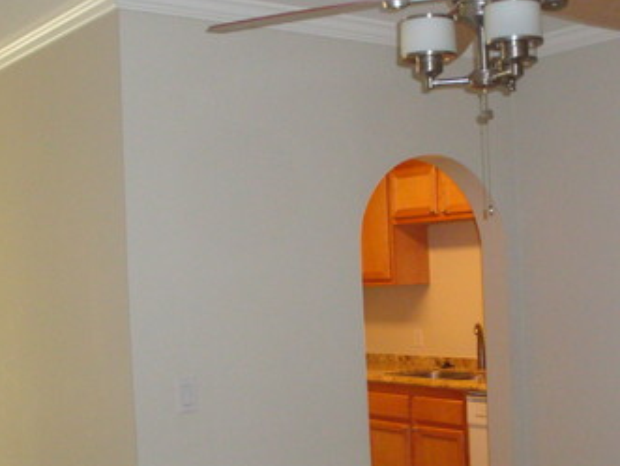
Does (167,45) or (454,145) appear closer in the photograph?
(167,45)

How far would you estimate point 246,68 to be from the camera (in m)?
3.30

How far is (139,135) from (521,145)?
61.0 inches

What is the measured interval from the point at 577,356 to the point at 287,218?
1.22m

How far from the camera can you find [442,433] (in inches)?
200

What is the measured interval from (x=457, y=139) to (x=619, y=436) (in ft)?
4.04

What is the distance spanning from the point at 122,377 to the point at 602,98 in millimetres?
1916

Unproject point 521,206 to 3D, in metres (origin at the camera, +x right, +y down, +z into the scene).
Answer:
(0.81, -0.10, 3.91)

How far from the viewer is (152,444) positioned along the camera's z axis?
9.98 feet

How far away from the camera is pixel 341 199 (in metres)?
3.47

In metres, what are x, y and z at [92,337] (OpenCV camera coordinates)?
(-0.68, 0.33, 3.25)

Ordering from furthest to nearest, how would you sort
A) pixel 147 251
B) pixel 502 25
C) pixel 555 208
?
pixel 555 208, pixel 147 251, pixel 502 25

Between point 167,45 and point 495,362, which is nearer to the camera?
point 167,45

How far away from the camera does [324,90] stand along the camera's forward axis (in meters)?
3.46

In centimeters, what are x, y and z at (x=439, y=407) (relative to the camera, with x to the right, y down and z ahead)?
(65, 88, 509)

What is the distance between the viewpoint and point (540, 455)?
151 inches

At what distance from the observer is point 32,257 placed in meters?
3.64

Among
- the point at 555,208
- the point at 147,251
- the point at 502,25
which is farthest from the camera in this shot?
the point at 555,208

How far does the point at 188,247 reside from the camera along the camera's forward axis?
10.3 ft

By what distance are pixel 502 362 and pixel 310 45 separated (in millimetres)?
1422

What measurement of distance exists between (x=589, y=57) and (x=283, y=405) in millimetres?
1650

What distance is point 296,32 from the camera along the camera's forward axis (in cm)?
340

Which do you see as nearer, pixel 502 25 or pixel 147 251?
pixel 502 25
